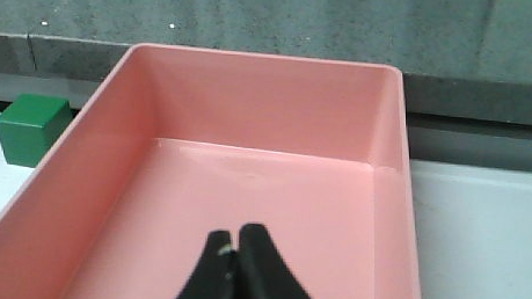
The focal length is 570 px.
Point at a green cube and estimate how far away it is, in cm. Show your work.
Location: (31, 123)
Edge pixels: (5, 155), (52, 96)
Size in pixels = √((52 - 5)² + (155 - 96)²) = 75 px
True size ≈ 6.8 cm
Depth = focal length · true size / size in pixels = 570 · 6.8 / 75 = 51.7 cm
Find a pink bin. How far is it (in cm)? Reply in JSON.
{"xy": [194, 140], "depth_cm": 56.1}
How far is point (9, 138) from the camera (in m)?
0.52
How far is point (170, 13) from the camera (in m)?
0.60
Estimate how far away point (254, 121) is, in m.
0.54
